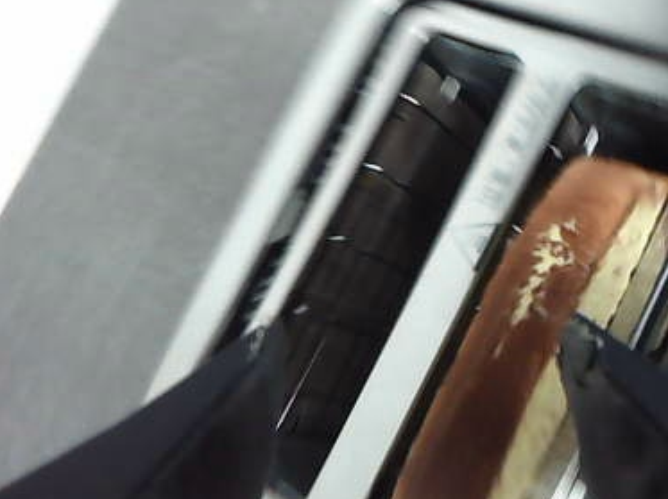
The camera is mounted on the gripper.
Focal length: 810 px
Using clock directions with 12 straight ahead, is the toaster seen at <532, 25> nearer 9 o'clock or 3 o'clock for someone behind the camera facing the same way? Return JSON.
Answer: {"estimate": "3 o'clock"}
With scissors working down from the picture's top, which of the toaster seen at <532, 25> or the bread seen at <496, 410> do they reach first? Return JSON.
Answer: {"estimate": "the toaster"}
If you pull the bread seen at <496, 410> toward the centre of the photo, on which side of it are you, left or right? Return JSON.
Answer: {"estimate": "left"}
